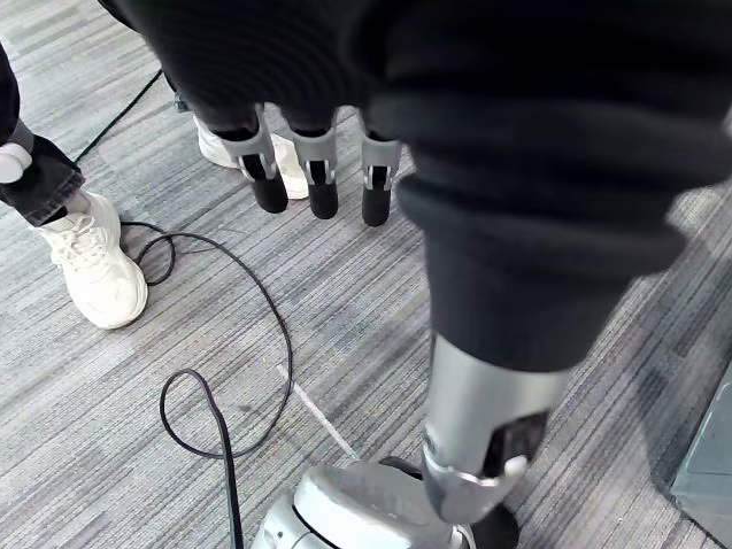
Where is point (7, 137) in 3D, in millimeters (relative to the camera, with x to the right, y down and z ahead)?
(-410, -157, 405)

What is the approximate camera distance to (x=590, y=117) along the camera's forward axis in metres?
0.060

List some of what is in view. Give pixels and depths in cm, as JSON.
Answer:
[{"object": "floor", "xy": [377, 332], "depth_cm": 53.6}]

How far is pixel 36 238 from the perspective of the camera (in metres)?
0.651

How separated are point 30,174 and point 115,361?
0.279 meters

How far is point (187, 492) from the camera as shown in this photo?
1.497ft

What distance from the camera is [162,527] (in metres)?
0.440

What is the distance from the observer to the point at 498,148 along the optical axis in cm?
6.6

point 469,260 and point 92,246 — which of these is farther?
point 92,246

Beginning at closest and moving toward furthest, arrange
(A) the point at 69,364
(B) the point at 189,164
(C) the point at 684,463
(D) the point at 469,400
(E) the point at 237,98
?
(E) the point at 237,98 → (D) the point at 469,400 → (C) the point at 684,463 → (A) the point at 69,364 → (B) the point at 189,164

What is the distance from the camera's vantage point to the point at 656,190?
6.5 cm

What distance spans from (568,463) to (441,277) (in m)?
0.502

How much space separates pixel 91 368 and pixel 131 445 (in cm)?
14.3

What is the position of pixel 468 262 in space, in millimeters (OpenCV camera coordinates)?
(23, -3, 79)

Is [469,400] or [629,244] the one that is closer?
[629,244]

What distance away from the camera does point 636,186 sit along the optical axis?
65mm

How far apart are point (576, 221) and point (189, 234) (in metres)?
0.670

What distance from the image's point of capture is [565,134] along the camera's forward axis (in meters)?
0.062
